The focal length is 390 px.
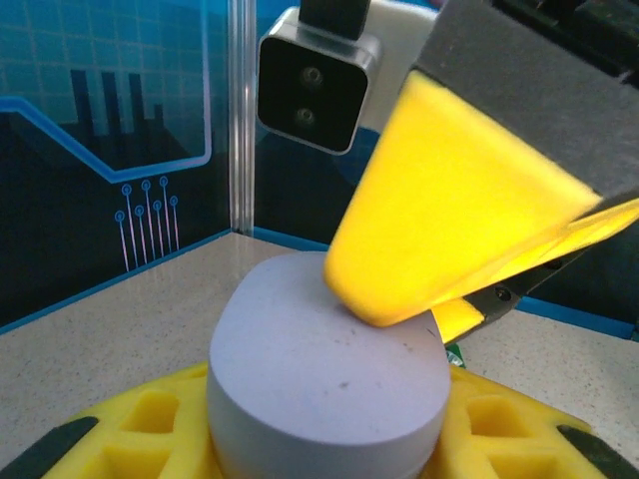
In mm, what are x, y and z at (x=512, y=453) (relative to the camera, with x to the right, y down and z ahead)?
(26, 29, 52)

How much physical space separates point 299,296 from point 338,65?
9.3 cm

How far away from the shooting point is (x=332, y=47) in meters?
0.131

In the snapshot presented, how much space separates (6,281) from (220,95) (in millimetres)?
465

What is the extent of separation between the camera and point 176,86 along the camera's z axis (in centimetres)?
64.7

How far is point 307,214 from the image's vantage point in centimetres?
80.1

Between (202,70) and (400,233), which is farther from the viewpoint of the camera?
(202,70)

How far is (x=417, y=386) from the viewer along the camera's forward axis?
0.185 feet

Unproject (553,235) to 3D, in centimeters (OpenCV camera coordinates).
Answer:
(3.2, -0.1, 5.2)

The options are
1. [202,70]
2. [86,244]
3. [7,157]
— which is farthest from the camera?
[202,70]

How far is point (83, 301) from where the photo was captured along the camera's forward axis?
20.80 inches

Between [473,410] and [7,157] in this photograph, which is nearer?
[473,410]

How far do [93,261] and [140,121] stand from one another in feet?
0.749

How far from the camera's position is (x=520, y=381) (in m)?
0.436

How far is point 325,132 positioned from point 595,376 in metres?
0.486

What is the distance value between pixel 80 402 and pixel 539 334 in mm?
555

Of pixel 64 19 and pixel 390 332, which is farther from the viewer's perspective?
pixel 64 19

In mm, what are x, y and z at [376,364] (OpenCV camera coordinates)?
(9, 19, 58)

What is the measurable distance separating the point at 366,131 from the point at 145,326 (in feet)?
1.555

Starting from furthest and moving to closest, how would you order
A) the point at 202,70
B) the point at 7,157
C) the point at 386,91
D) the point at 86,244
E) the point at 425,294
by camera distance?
1. the point at 202,70
2. the point at 86,244
3. the point at 7,157
4. the point at 386,91
5. the point at 425,294

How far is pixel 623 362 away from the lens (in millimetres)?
481

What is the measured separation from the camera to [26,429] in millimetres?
337

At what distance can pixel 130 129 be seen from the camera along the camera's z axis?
591mm
